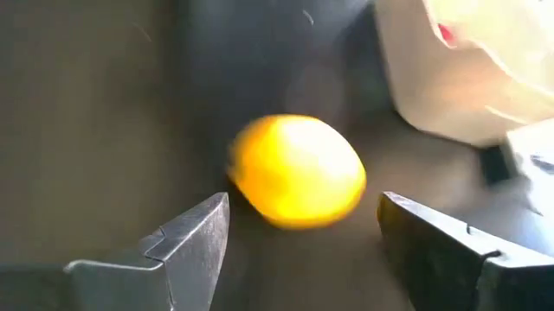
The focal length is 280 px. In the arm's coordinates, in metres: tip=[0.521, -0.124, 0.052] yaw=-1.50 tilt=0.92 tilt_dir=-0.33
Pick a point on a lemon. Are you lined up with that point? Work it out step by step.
Lemon: pixel (295, 171)
Where the gripper would land, going straight down: (304, 206)
Error right in the image ≈ -0.006 m
Error up in the image ≈ 0.012 m
Image right, in the arm's axes = (cos(yaw), sin(yaw)) = (cos(-1.50), sin(-1.50)) = (0.071, -0.997)
Image up, in the arm's axes = (-sin(yaw), cos(yaw)) = (0.997, 0.071)
Move = error right · image right + error up · image up = -0.006 · (0.071, -0.997) + 0.012 · (0.997, 0.071) = (0.012, 0.007) m
Target = tip + move = (0.521, -0.124) + (0.012, 0.007) = (0.533, -0.117) m
Length of the move = √(0.012² + 0.007²) = 0.014 m
Lined up (within 0.02 m)? 0.014 < 0.02, so yes
